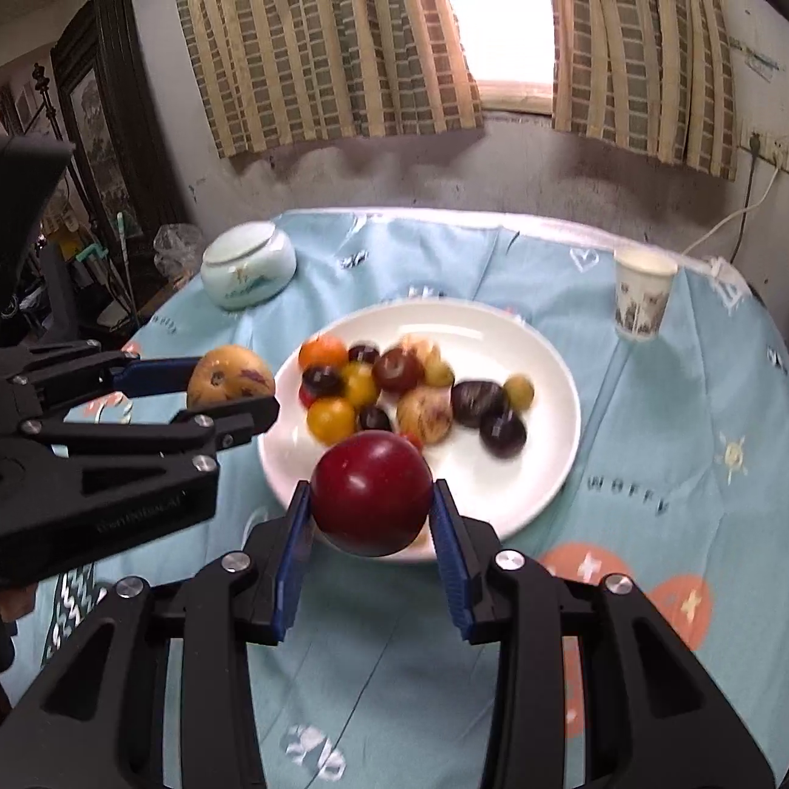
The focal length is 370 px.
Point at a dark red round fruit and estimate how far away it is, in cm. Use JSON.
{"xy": [371, 483], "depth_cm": 9.8}
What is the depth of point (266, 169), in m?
1.11
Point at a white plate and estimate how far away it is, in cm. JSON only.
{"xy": [485, 343], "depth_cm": 33.4}
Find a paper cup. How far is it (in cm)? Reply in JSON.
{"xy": [644, 269], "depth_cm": 26.6}
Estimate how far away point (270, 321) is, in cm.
44.2
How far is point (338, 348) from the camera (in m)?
0.32
